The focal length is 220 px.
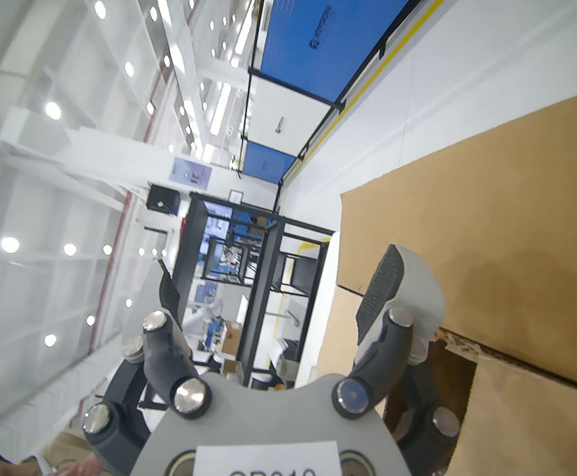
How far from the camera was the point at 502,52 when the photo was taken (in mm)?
749

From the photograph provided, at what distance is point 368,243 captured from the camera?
0.691 ft

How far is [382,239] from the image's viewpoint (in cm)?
19.1

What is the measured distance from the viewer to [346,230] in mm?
252

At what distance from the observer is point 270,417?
0.201 feet
